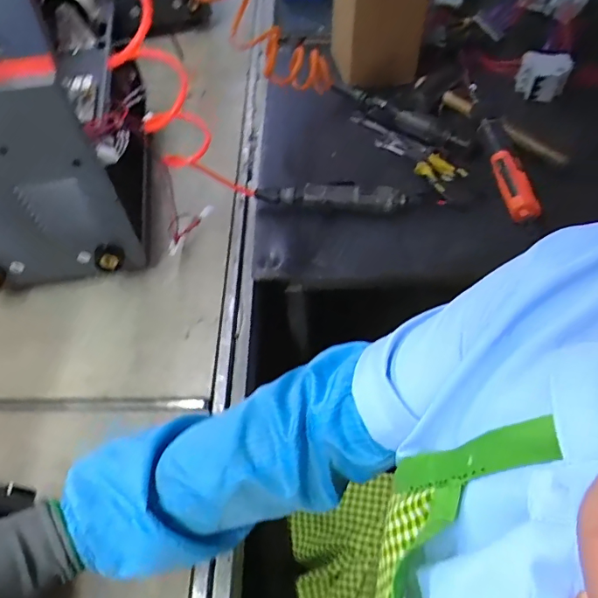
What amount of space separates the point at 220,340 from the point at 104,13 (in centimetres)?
52.3

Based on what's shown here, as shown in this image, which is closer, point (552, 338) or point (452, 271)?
point (552, 338)

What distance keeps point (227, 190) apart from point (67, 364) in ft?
1.109

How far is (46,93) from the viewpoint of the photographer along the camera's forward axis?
0.467m

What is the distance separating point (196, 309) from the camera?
68.4cm

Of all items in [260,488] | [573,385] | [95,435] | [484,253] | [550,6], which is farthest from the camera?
[550,6]

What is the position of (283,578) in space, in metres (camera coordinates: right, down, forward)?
(-0.023, 0.421, 0.732)

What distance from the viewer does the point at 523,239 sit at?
0.690m

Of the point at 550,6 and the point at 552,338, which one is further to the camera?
the point at 550,6

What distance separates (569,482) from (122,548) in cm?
31.7

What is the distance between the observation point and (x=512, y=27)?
932 millimetres

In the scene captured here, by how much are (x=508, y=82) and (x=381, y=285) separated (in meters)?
0.448

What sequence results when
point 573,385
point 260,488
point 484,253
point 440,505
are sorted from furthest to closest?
point 484,253
point 260,488
point 440,505
point 573,385

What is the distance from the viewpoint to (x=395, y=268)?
0.697 meters

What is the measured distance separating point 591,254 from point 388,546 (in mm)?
233

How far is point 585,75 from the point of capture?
80.9cm

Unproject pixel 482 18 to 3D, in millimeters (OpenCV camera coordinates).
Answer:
(336, -515, 892)

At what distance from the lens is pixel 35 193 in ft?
1.855

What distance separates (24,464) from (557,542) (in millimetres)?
579

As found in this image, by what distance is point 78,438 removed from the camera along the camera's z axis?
1.944 ft

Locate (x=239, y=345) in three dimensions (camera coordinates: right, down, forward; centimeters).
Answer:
(-8.1, 6.5, 67.1)

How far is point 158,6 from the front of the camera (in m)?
1.074

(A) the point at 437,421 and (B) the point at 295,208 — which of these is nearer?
(A) the point at 437,421
